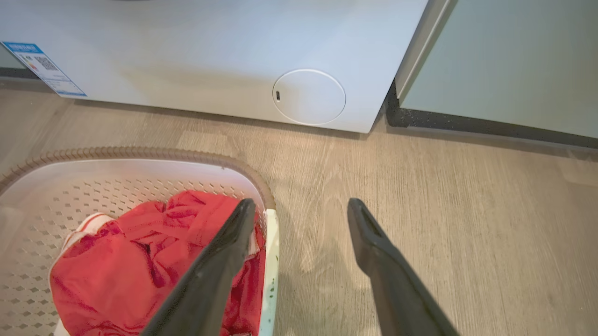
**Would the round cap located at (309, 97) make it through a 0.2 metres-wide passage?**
Yes.

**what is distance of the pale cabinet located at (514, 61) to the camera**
Estimated at 26.4 centimetres.

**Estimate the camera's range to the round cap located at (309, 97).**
That's 34.8 centimetres.

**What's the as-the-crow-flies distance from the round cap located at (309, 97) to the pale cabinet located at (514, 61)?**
I get 25.8 centimetres.

